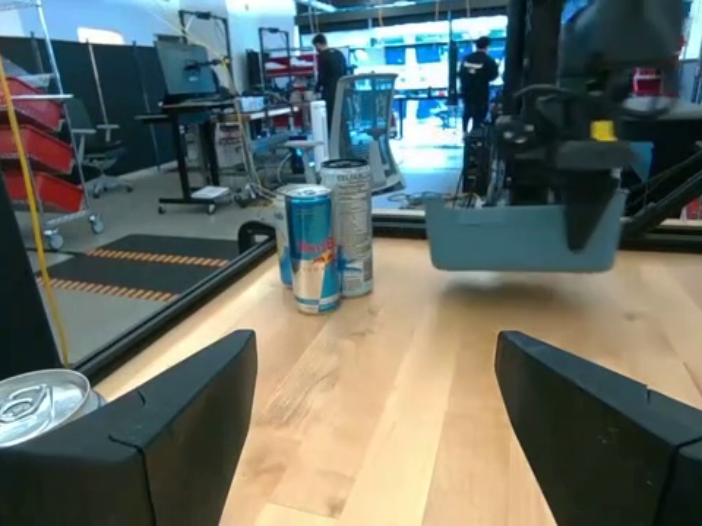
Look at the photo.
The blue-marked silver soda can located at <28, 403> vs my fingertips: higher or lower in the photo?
Lower.
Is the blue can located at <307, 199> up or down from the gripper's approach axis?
Down.
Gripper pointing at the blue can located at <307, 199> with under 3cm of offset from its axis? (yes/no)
No.
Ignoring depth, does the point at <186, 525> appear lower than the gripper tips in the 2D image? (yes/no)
Yes.
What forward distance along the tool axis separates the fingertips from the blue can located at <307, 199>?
About 42cm.
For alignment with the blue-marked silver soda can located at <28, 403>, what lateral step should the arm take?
14cm to the left.
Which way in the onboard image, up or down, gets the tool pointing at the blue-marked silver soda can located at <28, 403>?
Down.
